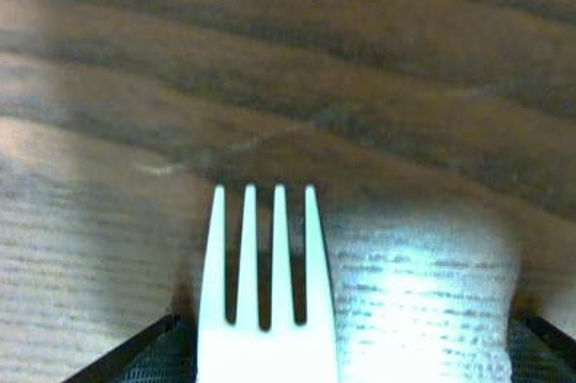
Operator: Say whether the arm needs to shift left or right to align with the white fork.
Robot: left
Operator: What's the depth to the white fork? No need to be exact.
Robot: 0.08 m
